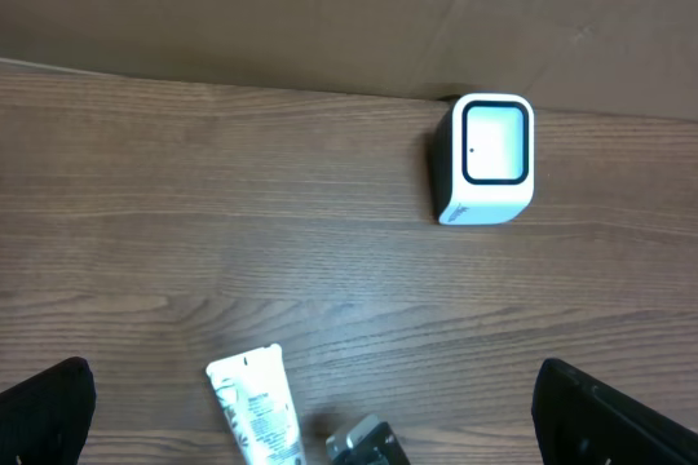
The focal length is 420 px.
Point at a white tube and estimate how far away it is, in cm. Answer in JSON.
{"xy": [246, 375], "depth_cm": 37.4}
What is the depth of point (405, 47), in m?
0.447
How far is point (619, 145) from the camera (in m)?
0.536
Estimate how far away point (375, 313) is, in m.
0.437
